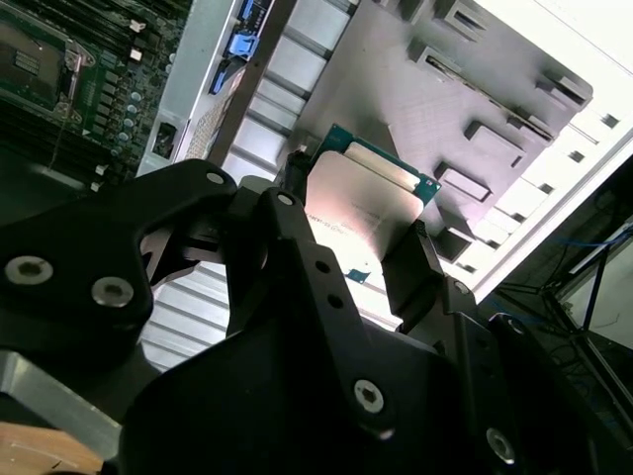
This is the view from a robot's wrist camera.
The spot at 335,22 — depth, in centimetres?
roughly 31.7 cm
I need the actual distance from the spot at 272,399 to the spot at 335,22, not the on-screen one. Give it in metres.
roughly 0.323 m
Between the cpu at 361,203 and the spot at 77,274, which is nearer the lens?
the spot at 77,274
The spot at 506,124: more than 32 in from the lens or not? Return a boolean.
false
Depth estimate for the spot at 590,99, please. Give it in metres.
roughly 0.324 m
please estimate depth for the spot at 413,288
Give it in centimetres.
roughly 13.9 cm
